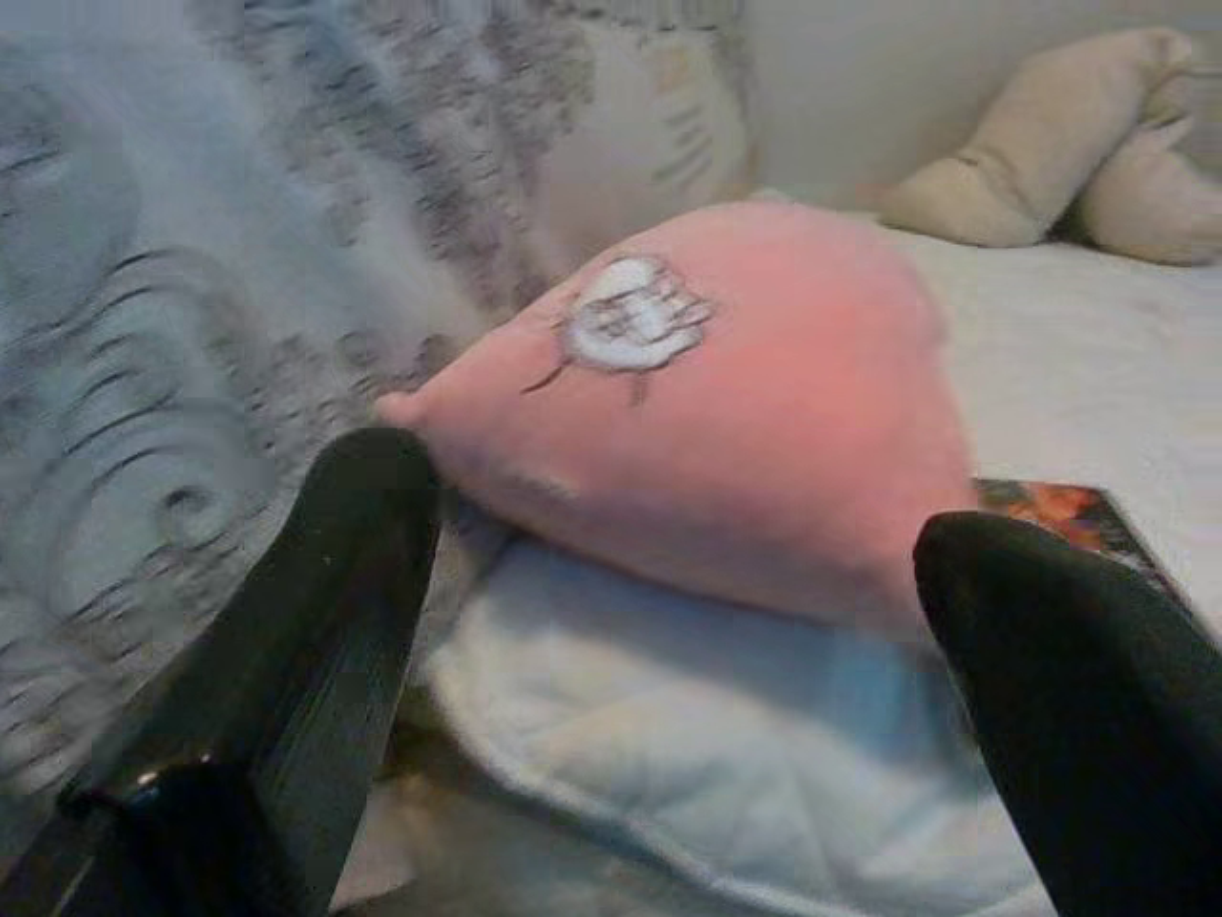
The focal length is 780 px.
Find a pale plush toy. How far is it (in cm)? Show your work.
Location: (718, 415)
Edges: (488, 338), (965, 450)
Span in pixels = √((965 - 488)² + (450 - 338)²) = 490 px
True span ≈ 23.3 cm
Depth = focal length · true span / span in pixels = 780 · 23.3 / 490 = 37.1 cm
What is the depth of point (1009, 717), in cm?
8.3
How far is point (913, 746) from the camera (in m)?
0.354
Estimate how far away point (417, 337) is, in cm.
38.5
